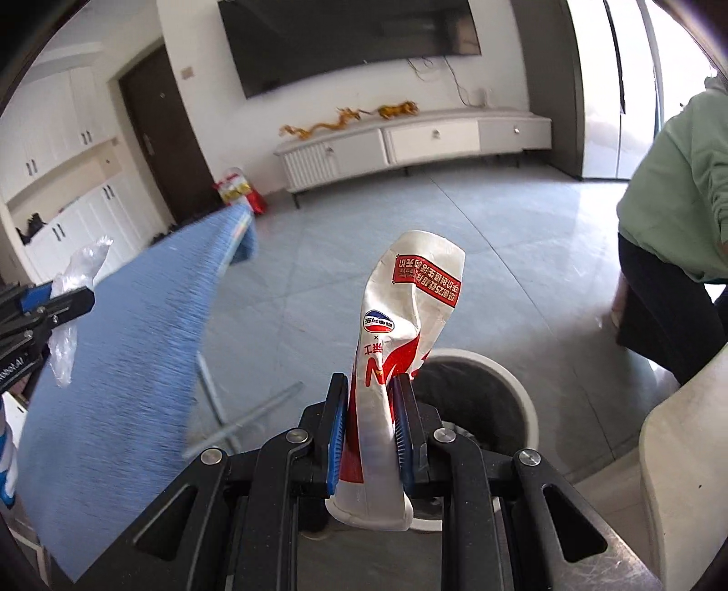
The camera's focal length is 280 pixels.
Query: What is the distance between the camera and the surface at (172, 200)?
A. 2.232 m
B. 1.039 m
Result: A. 2.232 m
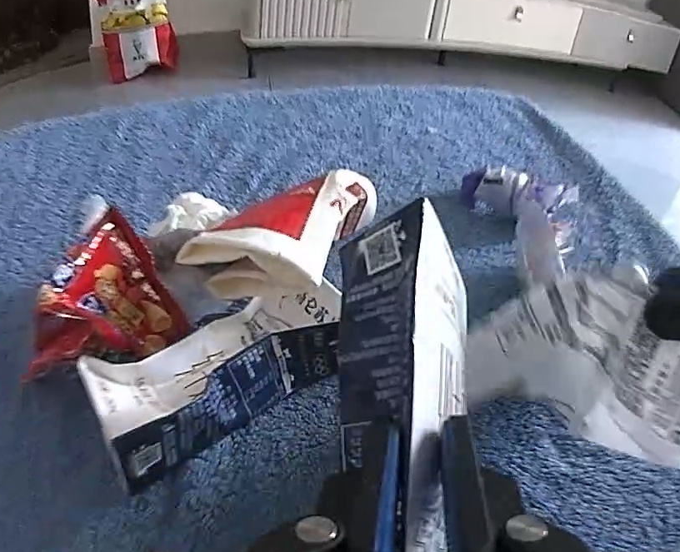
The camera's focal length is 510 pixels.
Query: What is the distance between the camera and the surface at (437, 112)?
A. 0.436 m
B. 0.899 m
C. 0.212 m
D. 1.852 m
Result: A. 0.436 m
